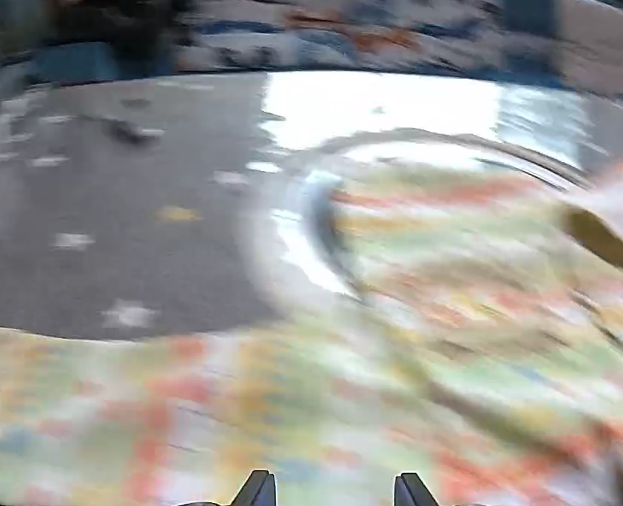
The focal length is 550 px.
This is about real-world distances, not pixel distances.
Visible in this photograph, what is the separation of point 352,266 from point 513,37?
204.2 cm

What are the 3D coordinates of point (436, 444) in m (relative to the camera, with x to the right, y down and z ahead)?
(0.055, 0.083, 0.227)

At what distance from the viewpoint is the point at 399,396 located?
24.8 centimetres

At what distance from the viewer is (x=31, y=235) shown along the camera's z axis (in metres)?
0.377

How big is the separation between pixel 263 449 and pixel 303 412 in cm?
2.5

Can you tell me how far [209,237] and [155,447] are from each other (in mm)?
176

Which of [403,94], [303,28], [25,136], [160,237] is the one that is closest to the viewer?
[160,237]

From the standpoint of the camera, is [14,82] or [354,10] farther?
[14,82]

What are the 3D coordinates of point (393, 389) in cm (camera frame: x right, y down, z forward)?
(3.8, 6.3, 25.0)

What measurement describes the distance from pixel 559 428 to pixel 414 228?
189 mm

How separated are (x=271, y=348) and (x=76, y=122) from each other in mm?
421

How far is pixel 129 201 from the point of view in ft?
1.349

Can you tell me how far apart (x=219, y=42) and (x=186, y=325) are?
1684 mm

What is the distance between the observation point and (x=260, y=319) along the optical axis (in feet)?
1.000

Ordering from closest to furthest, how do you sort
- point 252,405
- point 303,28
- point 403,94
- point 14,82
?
point 252,405
point 403,94
point 303,28
point 14,82

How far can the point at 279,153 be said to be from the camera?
48.0 centimetres

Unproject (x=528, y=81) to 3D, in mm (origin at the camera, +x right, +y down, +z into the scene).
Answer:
(796, -675, 1899)

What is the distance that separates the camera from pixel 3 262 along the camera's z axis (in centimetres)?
35.0

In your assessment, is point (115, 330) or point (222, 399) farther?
point (115, 330)

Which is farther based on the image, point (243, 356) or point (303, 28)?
point (303, 28)

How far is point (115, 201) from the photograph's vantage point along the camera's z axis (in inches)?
16.24

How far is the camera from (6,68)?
3.292 meters

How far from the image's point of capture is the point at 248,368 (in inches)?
10.00
